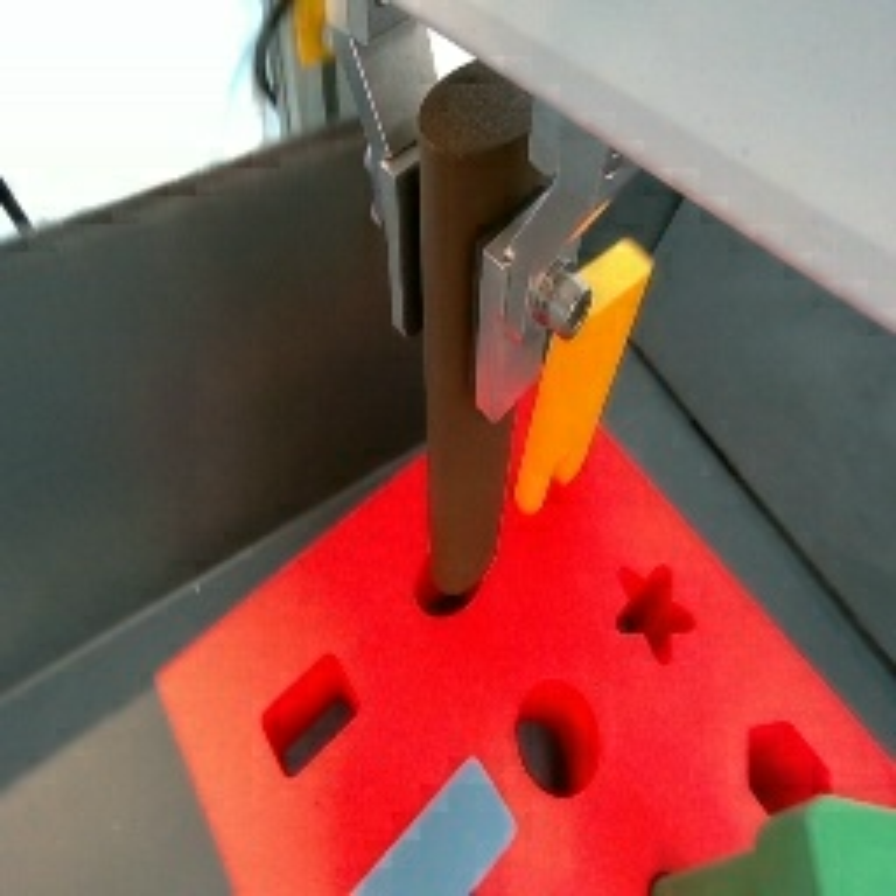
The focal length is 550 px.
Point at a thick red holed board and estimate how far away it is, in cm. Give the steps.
Pixel: (684, 715)
Endpoints: (202, 796), (751, 598)
Size in pixels = √((751 - 202)² + (796 - 598)²) = 584 px
Actual size ≈ 24.8 cm
Depth = focal length × actual size / size in pixels = 550 × 24.8 / 584 = 23.4 cm
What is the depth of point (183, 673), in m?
0.225
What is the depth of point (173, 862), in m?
0.237
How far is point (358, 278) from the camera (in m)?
0.266
